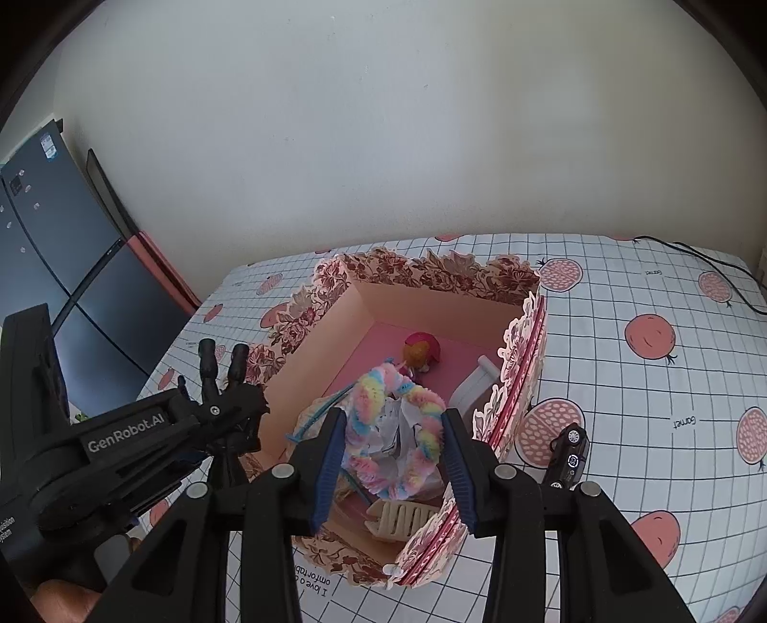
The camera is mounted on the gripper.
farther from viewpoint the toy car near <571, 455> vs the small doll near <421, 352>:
the small doll
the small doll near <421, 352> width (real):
3.8 centimeters
